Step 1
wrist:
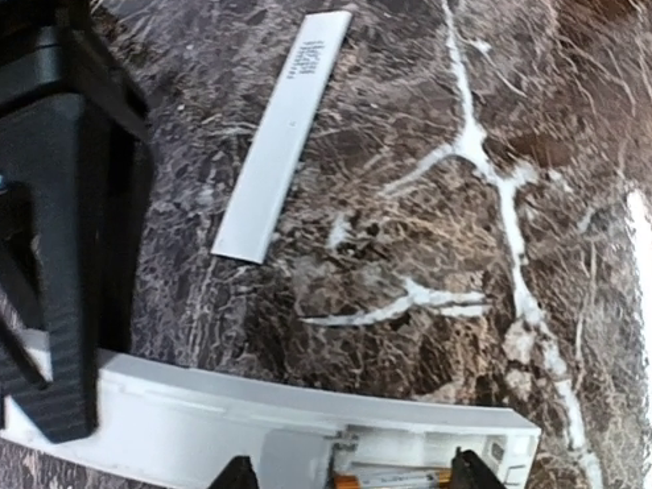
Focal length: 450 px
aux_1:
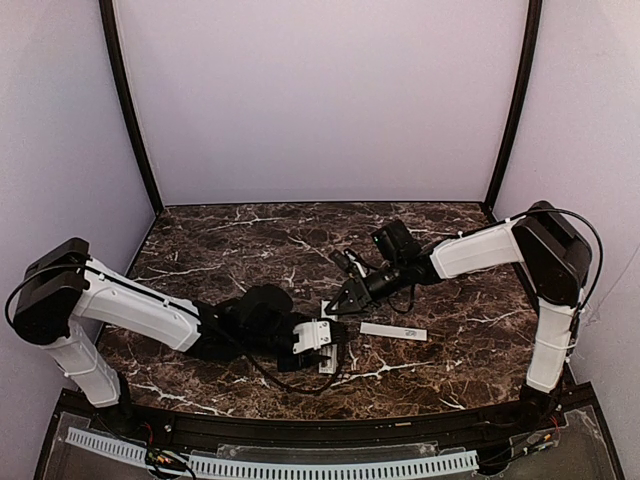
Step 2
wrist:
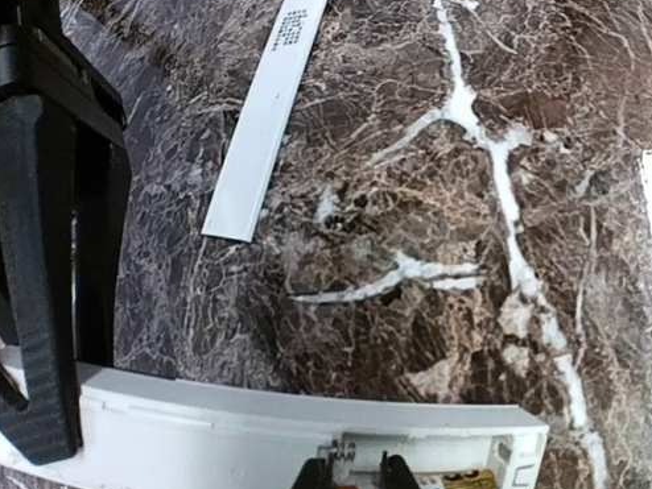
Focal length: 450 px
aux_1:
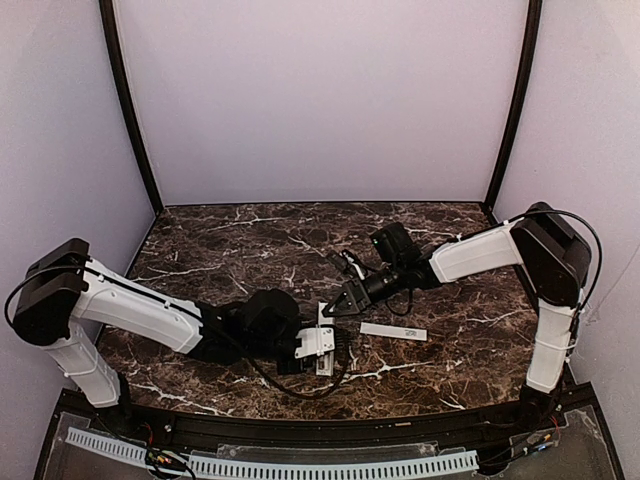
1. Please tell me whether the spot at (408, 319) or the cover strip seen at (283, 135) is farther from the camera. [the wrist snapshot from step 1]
The cover strip seen at (283, 135).
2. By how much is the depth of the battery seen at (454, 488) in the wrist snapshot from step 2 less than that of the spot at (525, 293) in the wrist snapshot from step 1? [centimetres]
4.8 cm.
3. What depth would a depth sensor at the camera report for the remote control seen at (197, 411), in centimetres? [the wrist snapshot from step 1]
About 10.1 cm.
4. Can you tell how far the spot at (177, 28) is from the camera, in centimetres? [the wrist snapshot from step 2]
About 27.9 cm.
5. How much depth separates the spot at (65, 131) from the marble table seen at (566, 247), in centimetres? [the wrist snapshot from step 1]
About 7.0 cm.
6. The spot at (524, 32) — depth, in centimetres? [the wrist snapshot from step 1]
About 18.8 cm.
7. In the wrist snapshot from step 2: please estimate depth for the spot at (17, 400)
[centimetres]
About 8.5 cm.
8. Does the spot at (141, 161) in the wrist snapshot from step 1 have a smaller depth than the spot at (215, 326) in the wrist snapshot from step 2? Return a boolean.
True
